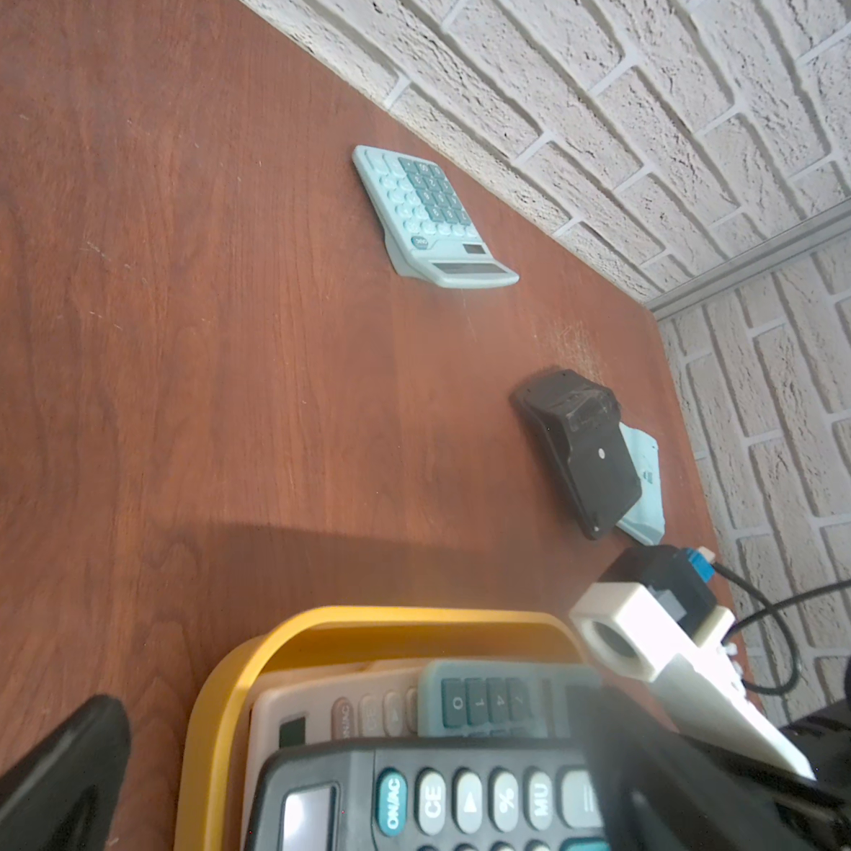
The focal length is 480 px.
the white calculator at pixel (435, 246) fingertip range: 374 millimeters
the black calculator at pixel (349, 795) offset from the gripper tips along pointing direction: 31 millimeters
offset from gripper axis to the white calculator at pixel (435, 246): right 64 millimeters and up 35 millimeters
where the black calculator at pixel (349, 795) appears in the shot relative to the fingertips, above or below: below
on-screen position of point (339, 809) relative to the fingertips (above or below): below
